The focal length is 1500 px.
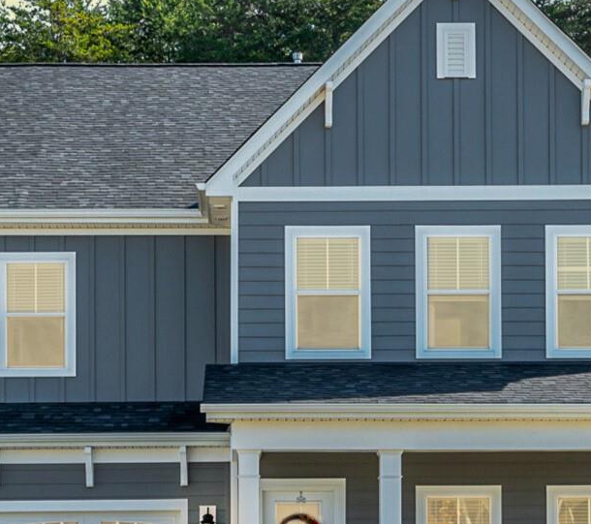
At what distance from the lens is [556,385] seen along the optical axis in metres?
17.0

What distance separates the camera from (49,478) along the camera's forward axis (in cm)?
1822

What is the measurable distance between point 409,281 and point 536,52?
3.11 m

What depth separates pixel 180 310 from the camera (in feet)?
62.5

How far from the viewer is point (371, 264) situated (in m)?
18.1

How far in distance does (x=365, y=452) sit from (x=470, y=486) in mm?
1402

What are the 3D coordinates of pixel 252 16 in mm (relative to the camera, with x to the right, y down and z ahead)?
(-1202, -6781, 42162)

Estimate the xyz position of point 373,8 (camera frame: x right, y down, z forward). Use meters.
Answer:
(2.11, -6.87, 41.39)

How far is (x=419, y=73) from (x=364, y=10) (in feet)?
77.0

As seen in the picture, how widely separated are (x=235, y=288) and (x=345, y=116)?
243cm

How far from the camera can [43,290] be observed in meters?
19.0

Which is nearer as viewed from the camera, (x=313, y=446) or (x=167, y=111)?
(x=313, y=446)

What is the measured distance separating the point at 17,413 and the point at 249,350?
121 inches

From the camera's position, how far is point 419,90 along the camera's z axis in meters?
18.2

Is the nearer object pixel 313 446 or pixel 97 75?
pixel 313 446

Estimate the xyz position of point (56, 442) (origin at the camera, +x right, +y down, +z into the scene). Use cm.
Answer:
(-286, 216, 1787)

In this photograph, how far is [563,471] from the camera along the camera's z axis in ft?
58.8

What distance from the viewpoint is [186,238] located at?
755 inches

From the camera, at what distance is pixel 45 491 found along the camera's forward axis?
59.8 feet

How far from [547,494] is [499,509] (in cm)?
61

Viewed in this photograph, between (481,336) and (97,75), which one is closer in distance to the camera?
(481,336)
